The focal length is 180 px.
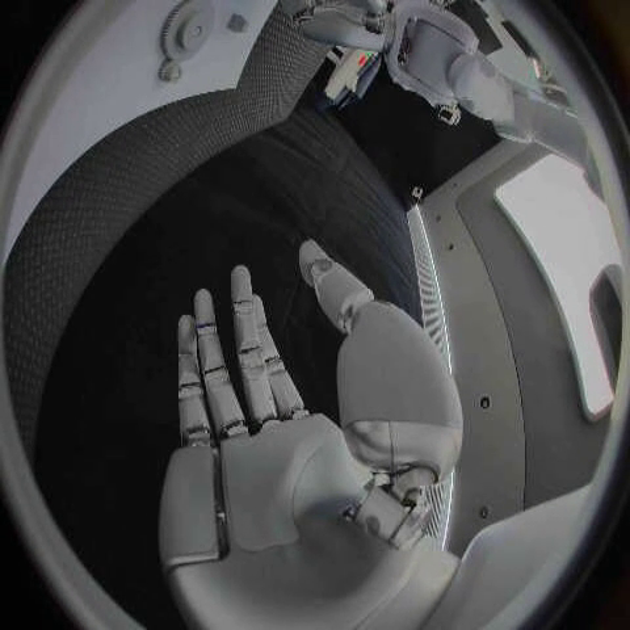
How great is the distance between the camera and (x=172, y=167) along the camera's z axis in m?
0.19
